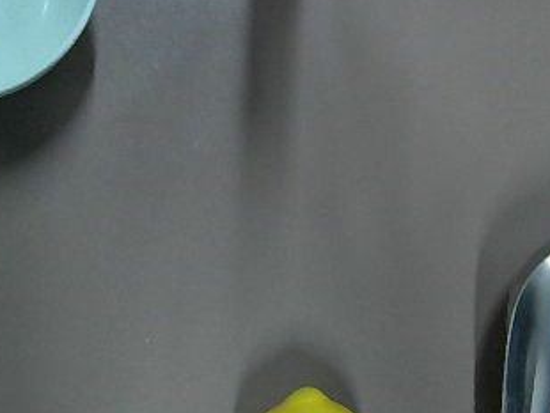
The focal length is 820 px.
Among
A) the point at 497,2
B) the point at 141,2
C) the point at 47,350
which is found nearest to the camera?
the point at 47,350

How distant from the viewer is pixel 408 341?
42.4cm

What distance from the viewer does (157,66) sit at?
416mm

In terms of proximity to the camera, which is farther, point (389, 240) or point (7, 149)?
point (389, 240)

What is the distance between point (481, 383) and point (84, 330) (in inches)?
7.97

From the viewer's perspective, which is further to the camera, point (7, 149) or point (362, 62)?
point (362, 62)

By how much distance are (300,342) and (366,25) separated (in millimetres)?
167

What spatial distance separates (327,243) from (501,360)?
0.351ft

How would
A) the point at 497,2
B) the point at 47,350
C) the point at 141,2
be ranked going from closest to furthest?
the point at 47,350
the point at 141,2
the point at 497,2

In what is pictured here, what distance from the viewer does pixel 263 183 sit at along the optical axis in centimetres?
41.9

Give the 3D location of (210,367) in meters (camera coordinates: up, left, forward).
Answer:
(-0.080, 0.032, 0.403)

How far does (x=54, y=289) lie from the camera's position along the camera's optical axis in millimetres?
393

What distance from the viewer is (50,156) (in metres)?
0.400

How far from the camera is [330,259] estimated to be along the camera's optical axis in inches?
16.56

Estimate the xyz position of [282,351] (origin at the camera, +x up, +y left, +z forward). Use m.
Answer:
(-0.073, -0.004, 0.411)

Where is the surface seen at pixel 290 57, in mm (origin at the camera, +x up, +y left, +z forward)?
(76, -7, 429)

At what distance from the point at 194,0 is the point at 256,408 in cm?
20.9

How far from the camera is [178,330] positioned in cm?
40.2

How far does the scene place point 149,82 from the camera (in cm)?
41.4

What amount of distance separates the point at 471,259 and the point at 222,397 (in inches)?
5.73

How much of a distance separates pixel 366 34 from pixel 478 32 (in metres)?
0.059

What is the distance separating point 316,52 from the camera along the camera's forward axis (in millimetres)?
432
